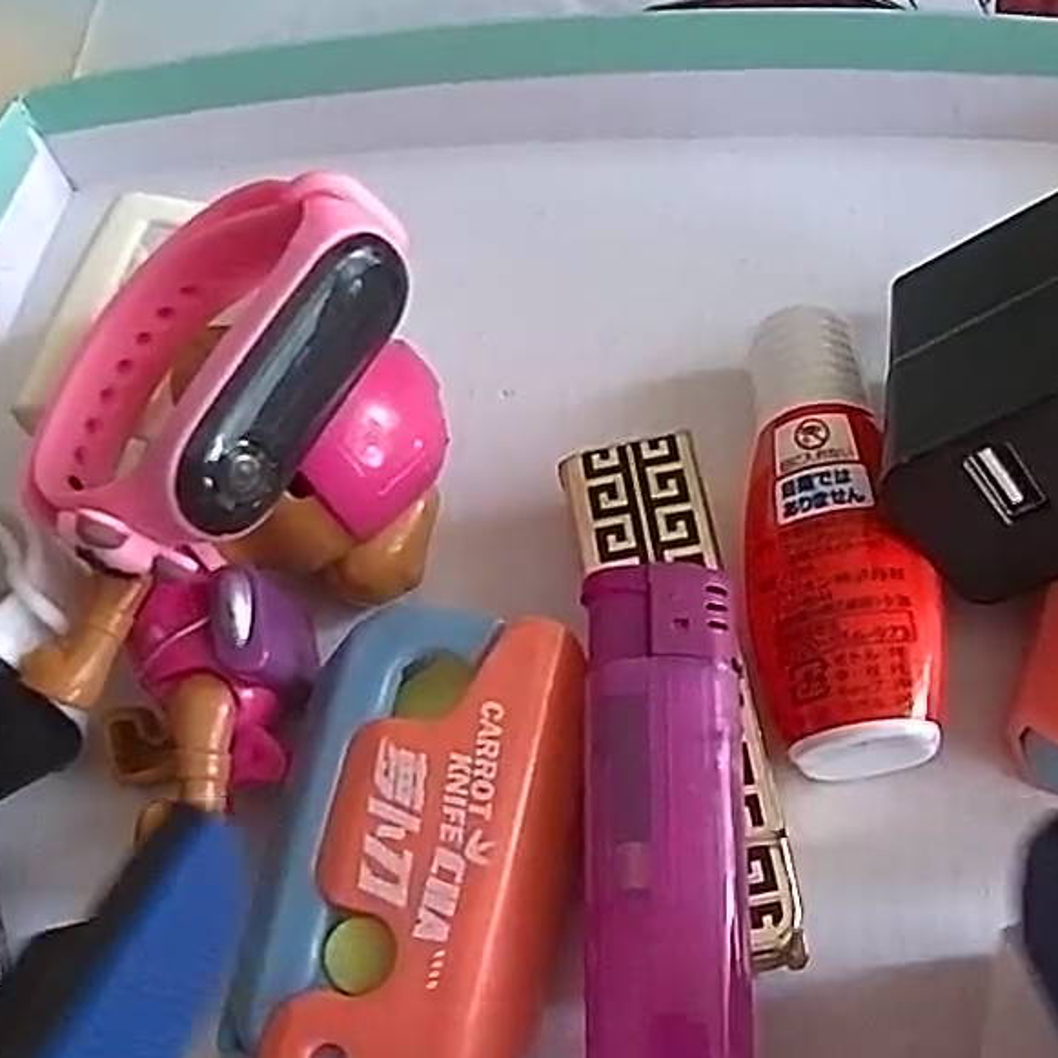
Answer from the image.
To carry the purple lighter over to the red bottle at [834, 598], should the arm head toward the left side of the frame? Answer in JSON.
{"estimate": "no"}

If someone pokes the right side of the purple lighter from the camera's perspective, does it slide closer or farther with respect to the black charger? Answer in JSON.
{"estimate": "farther"}

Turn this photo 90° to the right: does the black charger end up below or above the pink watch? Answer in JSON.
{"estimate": "below"}

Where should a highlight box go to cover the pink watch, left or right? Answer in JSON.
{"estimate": "left"}

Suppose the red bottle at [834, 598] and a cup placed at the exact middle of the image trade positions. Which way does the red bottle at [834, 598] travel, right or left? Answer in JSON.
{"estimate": "left"}

